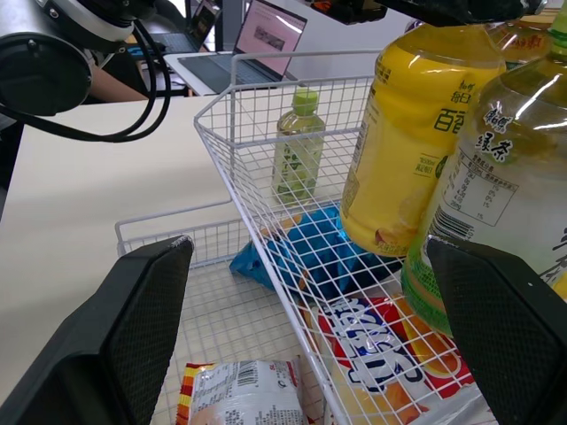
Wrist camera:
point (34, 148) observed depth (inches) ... 20.3
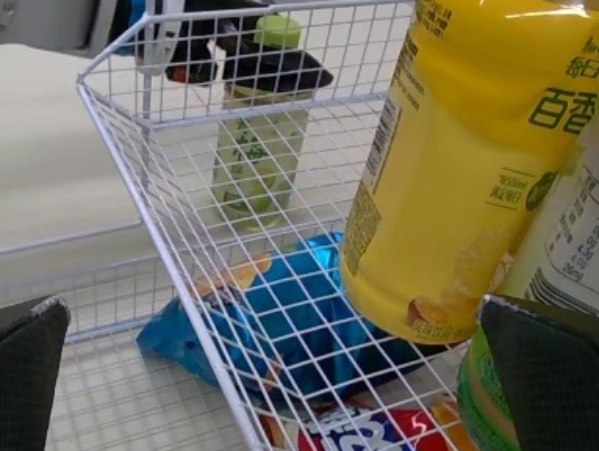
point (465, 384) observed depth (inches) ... 7.5
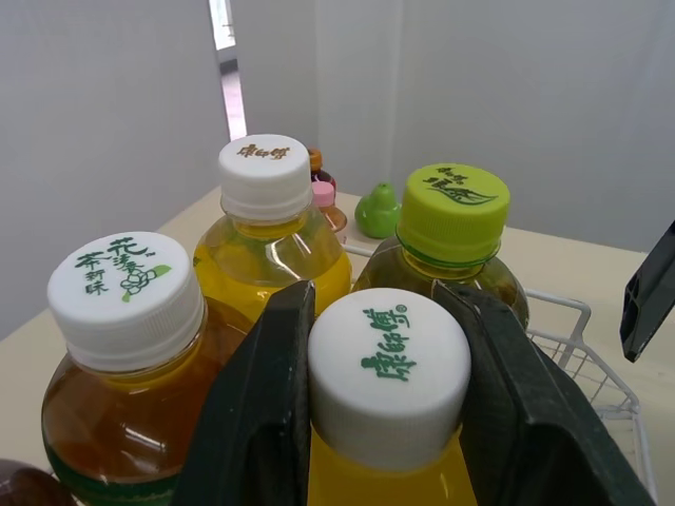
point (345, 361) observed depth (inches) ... 2.9
